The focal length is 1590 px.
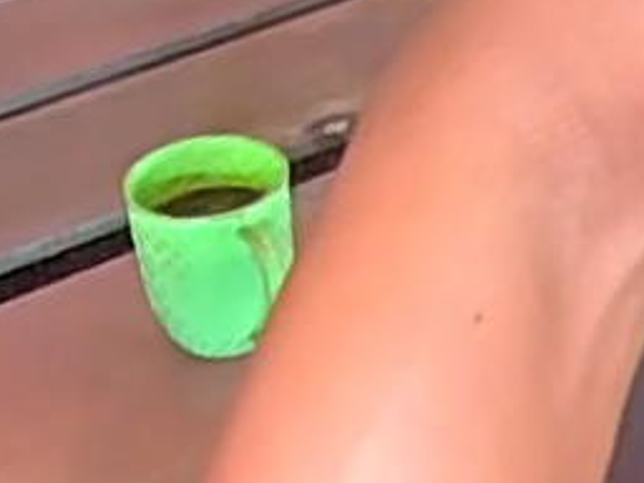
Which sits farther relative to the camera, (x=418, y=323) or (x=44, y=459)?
(x=44, y=459)

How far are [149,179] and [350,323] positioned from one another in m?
0.49

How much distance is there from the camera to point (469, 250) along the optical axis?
0.26 metres

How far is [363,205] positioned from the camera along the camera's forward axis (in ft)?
0.88

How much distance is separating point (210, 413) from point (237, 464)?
0.44 metres

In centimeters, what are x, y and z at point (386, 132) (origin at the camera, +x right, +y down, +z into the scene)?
(1.1, -1.9, 27.1)

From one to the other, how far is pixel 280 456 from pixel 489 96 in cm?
6.7

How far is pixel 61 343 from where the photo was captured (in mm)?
767

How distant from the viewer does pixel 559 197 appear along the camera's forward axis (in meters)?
0.26

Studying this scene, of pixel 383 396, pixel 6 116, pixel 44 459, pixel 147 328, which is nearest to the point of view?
pixel 383 396

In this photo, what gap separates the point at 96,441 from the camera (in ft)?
2.29

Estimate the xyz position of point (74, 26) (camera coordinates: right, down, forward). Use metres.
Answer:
(-0.174, -0.151, 1.103)

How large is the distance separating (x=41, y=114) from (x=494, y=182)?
0.77 metres

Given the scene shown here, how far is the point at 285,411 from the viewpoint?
0.858ft

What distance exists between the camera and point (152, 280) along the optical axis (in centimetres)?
71.7

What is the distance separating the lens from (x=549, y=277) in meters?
0.27

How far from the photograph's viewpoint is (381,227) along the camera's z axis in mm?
264

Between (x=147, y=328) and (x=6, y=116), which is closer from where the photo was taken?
(x=147, y=328)

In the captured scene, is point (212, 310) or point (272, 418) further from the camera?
point (212, 310)

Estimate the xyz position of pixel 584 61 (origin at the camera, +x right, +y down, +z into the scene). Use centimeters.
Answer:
(4.1, -2.8, 24.8)

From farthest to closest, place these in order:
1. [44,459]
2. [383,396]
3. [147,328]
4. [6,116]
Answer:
[6,116] → [147,328] → [44,459] → [383,396]

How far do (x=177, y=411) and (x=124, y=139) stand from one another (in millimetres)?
290

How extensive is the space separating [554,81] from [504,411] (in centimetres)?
5.4
